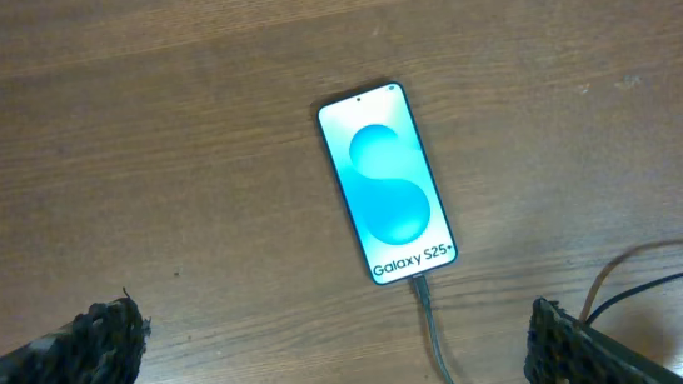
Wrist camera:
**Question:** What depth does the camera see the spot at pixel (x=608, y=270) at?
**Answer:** It's roughly 0.350 m from the lens.

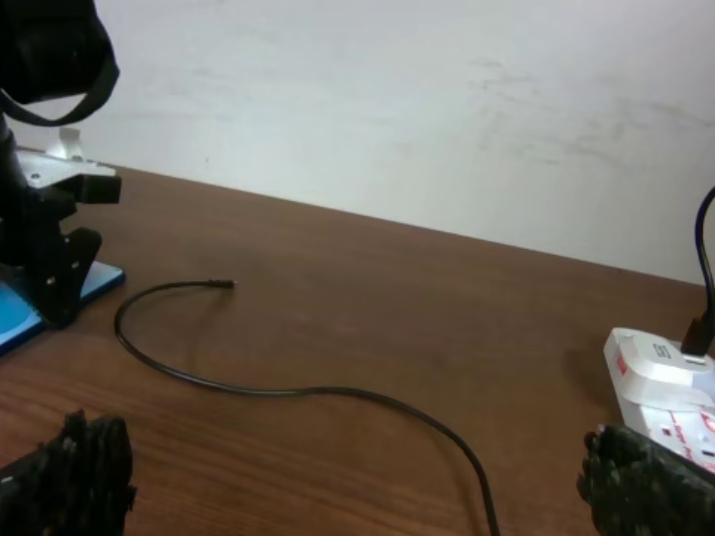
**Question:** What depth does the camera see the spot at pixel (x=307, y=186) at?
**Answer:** It's roughly 0.644 m from the lens.

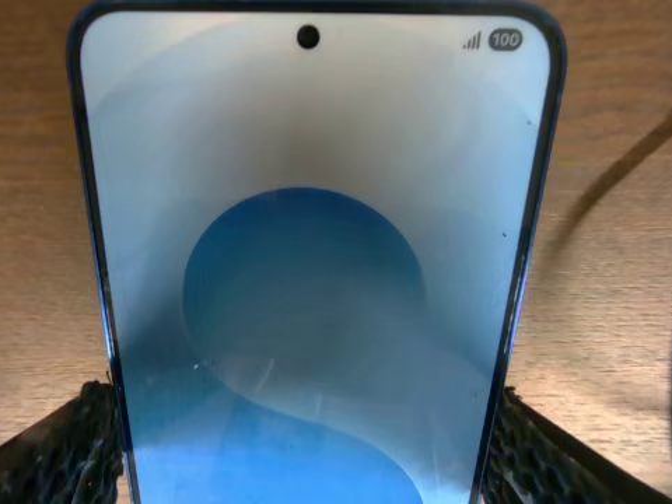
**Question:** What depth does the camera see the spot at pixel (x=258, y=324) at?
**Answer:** It's roughly 0.083 m from the lens.

